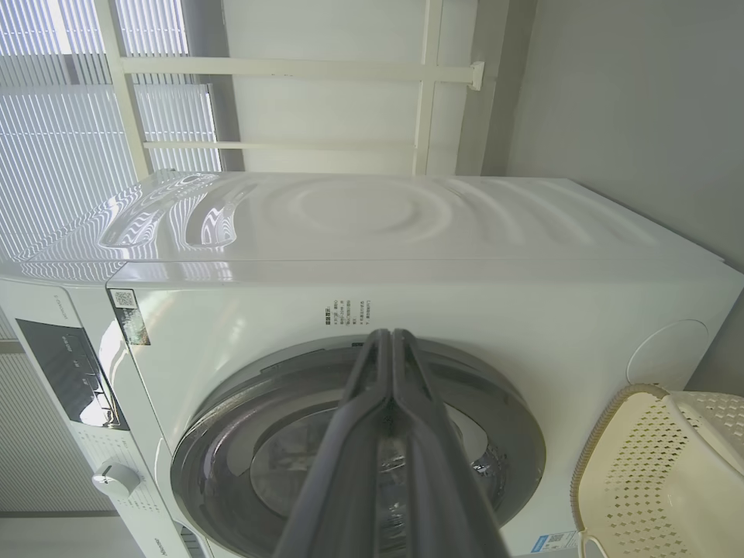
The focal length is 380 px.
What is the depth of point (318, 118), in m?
1.05
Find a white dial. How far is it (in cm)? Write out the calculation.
Location: (114, 479)
Edge pixels: (98, 469), (133, 491)
Span in the image = sqrt((133 - 98)^2 + (491 - 469)^2) = 41 px
True span ≈ 5.1 cm
Distance = focal length * true span / span in the image = 380 * 5.1 / 41 = 47.3 cm
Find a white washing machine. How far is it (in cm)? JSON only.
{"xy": [197, 307], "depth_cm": 35.6}
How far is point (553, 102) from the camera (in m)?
0.80
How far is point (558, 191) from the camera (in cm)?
65.1
